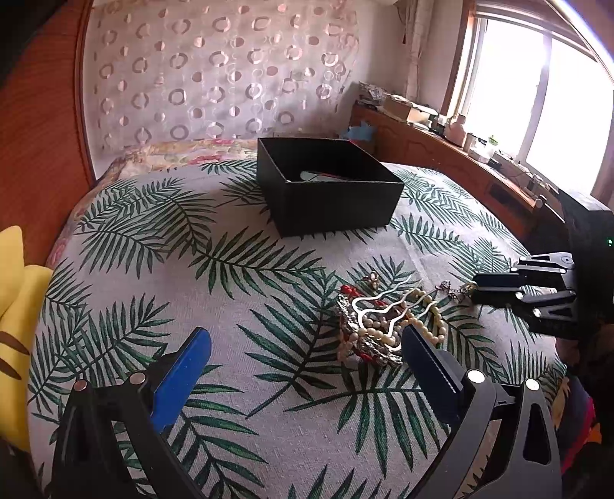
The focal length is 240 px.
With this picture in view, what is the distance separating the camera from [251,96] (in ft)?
5.23

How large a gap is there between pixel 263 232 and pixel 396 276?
13.0 cm

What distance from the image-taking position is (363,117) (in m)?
1.85

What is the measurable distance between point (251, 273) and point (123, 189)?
0.26 m

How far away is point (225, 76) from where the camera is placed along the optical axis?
1378 millimetres

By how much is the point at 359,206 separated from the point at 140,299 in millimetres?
210

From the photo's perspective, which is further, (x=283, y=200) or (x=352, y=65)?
(x=352, y=65)

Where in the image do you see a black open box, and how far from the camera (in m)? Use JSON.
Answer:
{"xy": [330, 184], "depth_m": 0.191}

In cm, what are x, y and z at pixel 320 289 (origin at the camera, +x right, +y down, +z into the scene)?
(1.1, 2.2, 18.2)

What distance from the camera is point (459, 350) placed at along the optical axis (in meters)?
0.15

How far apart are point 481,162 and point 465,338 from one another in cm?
151.2

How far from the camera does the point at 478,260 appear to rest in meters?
0.25

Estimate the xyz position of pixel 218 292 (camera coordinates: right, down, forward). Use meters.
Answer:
(-0.065, 0.023, 0.166)

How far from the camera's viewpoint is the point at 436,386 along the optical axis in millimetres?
70

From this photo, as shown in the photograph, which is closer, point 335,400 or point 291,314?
point 335,400

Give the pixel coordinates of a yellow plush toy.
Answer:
(15, 307)

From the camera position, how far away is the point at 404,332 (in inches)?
4.23

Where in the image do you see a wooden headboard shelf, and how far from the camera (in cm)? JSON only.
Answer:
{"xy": [453, 154], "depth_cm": 116.3}

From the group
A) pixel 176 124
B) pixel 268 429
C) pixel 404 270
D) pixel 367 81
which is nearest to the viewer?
pixel 268 429

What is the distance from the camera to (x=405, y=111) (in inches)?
56.12
